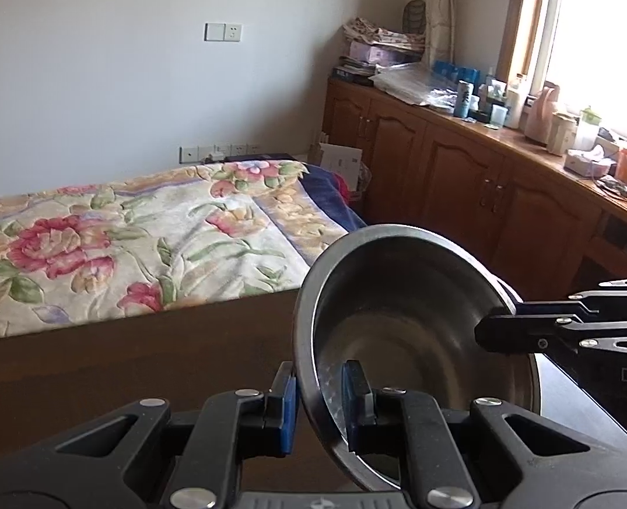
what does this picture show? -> a robot gripper holding a metal bowl in a bedroom with a flowery bedspread and cluttered wooden cabinets.
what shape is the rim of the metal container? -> round
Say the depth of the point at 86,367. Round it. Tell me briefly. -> 0.30 metres, roughly.
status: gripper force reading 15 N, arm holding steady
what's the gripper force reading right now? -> 15 N
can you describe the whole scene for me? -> a black gripper is holding a shiny metal bowl by its rim, with another black gripper arm coming in from the right. behind it there's a bed with a floral cover against a pale wall. a row of wooden cabinets runs along the right under a bright window, with bottles and other clutter on top.
